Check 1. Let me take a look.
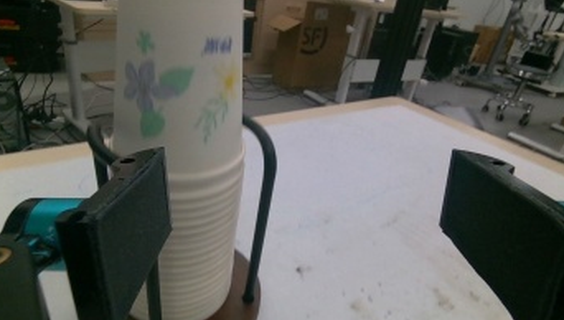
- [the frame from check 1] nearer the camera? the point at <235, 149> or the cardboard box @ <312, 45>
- the point at <235, 149>
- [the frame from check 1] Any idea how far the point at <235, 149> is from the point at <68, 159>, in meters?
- approx. 0.29 m
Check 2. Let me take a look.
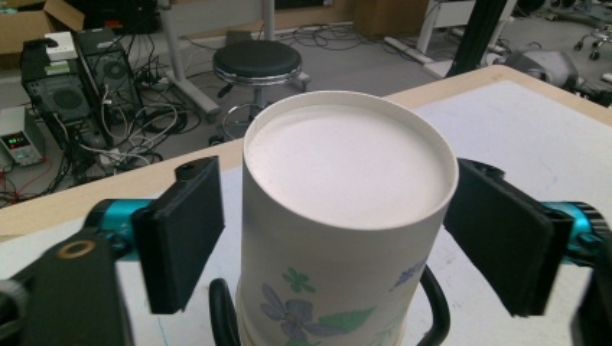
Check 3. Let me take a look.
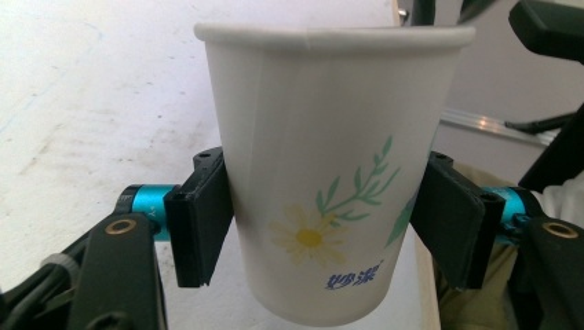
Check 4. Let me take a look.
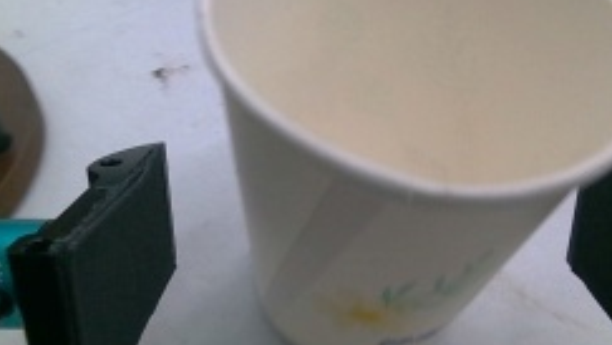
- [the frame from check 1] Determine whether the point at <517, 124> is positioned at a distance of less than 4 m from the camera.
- yes
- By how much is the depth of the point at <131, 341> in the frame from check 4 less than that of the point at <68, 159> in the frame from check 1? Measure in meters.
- 0.29 m
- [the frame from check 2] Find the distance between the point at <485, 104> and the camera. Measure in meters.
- approx. 0.51 m
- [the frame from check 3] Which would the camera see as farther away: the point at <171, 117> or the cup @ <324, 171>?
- the point at <171, 117>
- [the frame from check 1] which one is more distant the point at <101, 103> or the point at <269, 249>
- the point at <101, 103>
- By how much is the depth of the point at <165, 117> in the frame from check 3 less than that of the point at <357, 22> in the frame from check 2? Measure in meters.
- 2.35 m
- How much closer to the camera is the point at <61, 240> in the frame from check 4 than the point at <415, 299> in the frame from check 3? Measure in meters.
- 0.10 m
